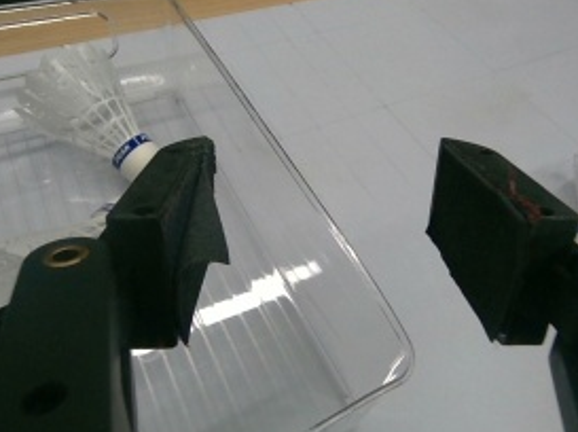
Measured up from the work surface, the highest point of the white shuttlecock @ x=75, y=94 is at 6.2 cm.
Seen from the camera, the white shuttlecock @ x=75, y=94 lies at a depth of 24.4 cm.
